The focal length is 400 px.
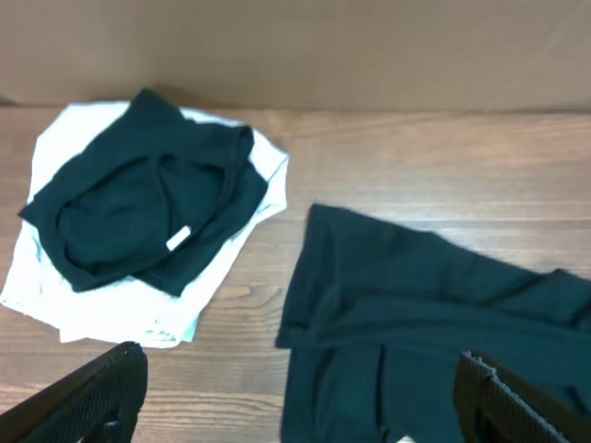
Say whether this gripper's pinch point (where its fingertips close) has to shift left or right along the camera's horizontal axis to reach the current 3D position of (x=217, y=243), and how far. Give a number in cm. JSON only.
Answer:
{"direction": "left", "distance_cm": 8.3}

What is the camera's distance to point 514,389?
0.071 m

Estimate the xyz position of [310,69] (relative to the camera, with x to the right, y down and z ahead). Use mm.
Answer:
(18, -180, 473)

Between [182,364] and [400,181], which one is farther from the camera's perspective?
[400,181]

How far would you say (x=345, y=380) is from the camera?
0.459m

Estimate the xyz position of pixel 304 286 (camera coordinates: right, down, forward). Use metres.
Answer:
(0.011, 0.079, 0.490)

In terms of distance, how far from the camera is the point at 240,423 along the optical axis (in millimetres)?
450

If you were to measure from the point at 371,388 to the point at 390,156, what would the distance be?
29.7 cm

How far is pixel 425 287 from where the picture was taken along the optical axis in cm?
47.9

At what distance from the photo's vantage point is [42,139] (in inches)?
17.89

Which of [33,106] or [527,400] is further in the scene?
[33,106]

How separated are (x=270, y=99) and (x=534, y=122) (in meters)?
0.373

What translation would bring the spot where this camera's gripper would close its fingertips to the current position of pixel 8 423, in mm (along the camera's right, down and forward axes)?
(-43, -4, -36)

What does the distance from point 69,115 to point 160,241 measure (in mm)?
219

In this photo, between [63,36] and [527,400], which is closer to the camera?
[527,400]

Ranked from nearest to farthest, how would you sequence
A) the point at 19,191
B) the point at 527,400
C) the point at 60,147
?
the point at 527,400
the point at 60,147
the point at 19,191

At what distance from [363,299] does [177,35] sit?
35.5cm

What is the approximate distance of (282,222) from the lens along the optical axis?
20.52 inches

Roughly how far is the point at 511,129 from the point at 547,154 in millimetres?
58

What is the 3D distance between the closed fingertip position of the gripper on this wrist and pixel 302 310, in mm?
391

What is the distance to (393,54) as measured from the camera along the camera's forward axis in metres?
0.440

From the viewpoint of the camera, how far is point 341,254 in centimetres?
50.0

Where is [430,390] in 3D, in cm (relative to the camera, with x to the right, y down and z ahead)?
(15.3, 19.2, 44.8)

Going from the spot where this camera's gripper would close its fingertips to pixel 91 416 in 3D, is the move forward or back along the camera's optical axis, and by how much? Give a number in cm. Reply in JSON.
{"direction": "back", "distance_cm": 2.2}

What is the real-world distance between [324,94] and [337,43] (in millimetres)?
103

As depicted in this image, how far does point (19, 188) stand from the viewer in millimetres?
548

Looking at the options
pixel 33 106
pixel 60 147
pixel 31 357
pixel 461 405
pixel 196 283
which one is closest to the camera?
pixel 461 405
